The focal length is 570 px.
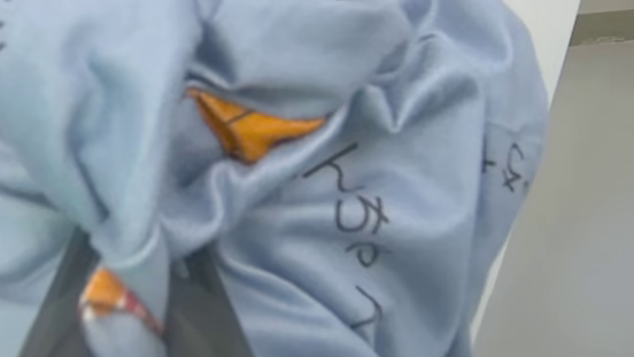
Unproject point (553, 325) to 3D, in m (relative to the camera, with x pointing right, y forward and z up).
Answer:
(0.248, 0.733, -0.157)

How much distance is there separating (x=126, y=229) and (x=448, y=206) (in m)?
0.062

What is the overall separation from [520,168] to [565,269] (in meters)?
0.733

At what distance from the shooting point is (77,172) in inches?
3.02

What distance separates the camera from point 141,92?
7.6 centimetres

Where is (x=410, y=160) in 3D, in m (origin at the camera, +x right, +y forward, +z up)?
(0.016, 0.111, 0.003)

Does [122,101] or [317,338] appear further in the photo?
[317,338]

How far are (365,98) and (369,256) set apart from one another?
0.094 ft

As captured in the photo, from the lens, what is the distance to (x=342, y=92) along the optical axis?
3.77 inches

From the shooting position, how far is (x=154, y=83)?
7.6 cm

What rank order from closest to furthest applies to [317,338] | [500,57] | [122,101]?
[122,101] → [317,338] → [500,57]

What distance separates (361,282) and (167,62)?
0.056m

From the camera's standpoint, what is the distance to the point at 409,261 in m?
0.114

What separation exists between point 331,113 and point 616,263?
81.4 centimetres

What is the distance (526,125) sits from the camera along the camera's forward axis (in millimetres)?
128

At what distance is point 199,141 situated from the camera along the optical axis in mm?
89

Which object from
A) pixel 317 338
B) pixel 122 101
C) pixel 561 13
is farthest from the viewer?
pixel 561 13

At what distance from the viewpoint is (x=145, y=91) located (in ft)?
0.248

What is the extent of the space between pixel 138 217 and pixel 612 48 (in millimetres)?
1473

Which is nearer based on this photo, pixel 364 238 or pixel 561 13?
pixel 364 238

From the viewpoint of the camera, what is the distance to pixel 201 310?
0.079m

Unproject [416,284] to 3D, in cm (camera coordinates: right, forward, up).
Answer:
(1.7, 11.7, -1.9)
